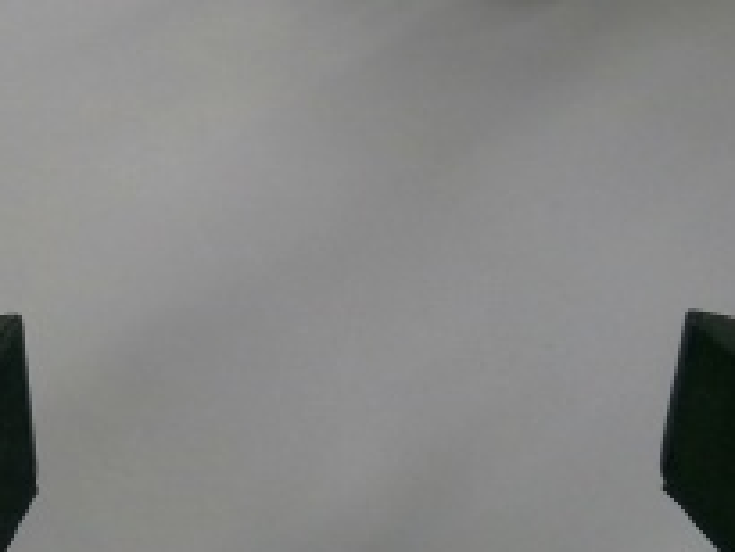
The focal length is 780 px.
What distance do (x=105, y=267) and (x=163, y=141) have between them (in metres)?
0.053

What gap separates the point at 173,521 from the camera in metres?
0.164

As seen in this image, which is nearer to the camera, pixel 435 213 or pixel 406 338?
pixel 406 338

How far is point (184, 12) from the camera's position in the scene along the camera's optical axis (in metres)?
0.291

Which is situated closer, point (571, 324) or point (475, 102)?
point (571, 324)

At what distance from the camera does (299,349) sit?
19.2 cm

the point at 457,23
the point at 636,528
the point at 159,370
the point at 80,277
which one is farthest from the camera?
the point at 457,23

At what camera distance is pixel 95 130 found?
0.251m

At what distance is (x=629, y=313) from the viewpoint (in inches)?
7.65

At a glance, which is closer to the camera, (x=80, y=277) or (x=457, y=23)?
(x=80, y=277)

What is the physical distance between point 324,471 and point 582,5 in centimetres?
18.8

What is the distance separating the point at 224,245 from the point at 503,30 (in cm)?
12.4

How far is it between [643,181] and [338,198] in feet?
0.270

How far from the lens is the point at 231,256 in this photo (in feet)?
0.697

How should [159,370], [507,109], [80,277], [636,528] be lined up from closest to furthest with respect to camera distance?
1. [636,528]
2. [159,370]
3. [80,277]
4. [507,109]

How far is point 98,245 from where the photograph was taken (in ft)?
0.714

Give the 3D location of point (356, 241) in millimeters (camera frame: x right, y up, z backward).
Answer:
(-4, 9, -213)

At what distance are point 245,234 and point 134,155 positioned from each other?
5.4 cm

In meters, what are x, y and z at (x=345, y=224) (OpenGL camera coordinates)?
(-0.007, 0.014, -0.218)

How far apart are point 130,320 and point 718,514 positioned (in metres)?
0.148

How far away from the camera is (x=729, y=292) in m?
0.197

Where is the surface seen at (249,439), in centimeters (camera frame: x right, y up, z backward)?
(-2.8, -3.8, -17.6)

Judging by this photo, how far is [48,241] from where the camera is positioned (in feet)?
0.720
